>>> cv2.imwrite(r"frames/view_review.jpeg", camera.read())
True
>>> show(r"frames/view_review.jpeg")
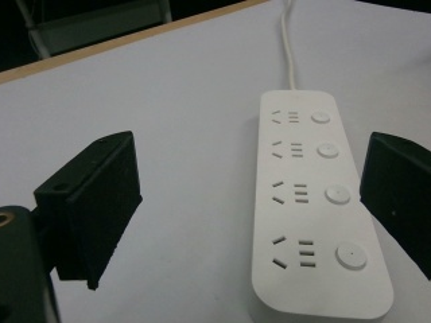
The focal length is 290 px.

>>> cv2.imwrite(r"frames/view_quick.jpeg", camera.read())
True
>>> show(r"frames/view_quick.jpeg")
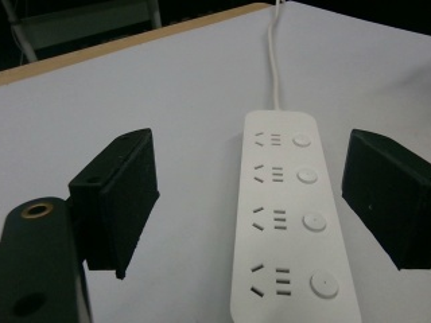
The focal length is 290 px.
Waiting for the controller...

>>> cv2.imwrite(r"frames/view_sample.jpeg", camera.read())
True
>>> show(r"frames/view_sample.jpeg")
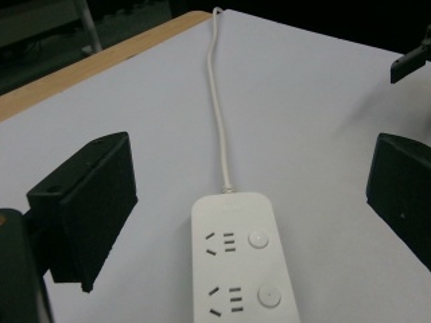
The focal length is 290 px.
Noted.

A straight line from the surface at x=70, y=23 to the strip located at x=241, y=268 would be 222.0 cm long.
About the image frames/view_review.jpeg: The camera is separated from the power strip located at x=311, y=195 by 18.1 cm.
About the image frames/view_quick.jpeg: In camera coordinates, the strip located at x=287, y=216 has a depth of 19.4 cm.
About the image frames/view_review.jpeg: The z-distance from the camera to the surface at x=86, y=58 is 46.8 cm.
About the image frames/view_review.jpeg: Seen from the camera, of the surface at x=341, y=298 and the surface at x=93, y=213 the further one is the surface at x=341, y=298.
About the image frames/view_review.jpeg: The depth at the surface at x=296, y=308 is 13.3 cm.
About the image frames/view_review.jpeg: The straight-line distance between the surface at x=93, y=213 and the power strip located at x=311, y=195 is 13.9 cm.
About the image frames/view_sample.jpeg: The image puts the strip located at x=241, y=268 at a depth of 20.9 cm.
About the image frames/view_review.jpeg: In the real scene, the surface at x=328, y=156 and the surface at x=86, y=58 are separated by 41.7 cm, point to point.
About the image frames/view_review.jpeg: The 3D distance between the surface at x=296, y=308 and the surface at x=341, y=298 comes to 2.2 cm.
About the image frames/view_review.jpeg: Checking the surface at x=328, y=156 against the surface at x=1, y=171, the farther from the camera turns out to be the surface at x=1, y=171.
